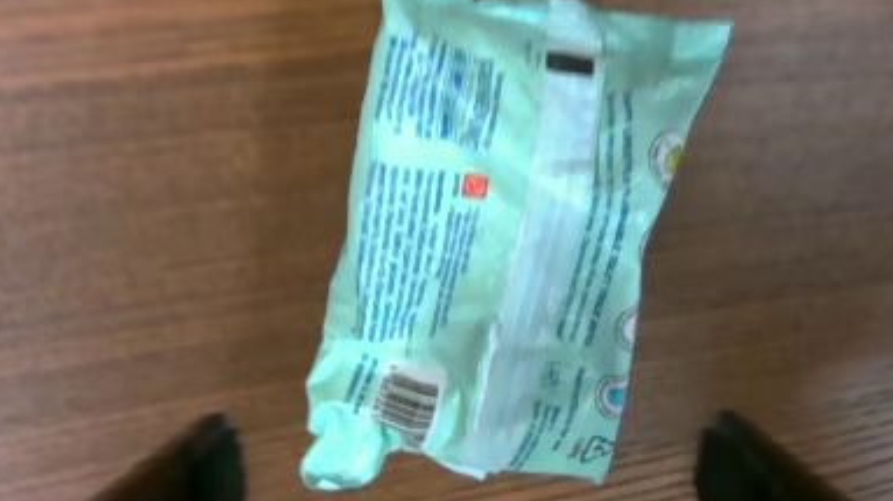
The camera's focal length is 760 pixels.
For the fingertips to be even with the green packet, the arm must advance 68 mm.
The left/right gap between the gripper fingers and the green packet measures 4 mm right.
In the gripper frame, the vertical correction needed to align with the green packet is 24 mm up.
